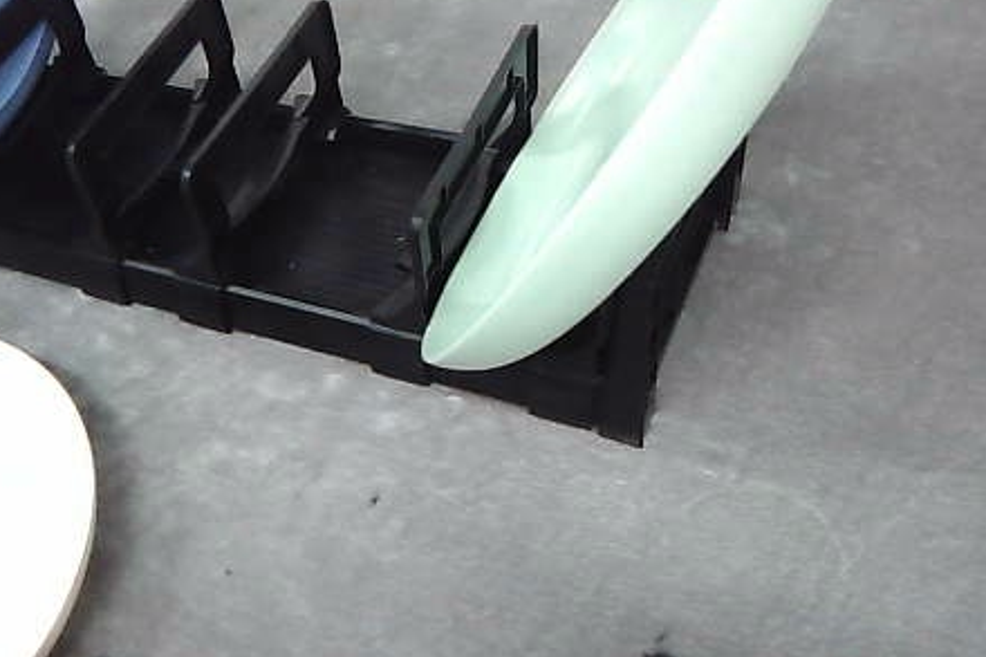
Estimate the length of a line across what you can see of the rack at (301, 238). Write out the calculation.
Real size ~ 13.0 cm
Edge pixels: (239, 330), (327, 6)
Apparent size = sqrt((327 - 239)**2 + (330 - 6)**2) = 336 px
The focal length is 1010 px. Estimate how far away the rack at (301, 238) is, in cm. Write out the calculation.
Depth = focal length * real size / apparent size = 1010 * 13.0 / 336 = 39.1 cm
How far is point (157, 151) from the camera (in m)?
0.45
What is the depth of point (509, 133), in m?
0.38
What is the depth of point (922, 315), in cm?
35.7
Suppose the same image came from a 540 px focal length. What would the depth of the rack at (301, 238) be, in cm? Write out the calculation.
Depth = focal length * real size / apparent size = 540 * 13.0 / 336 = 20.9 cm
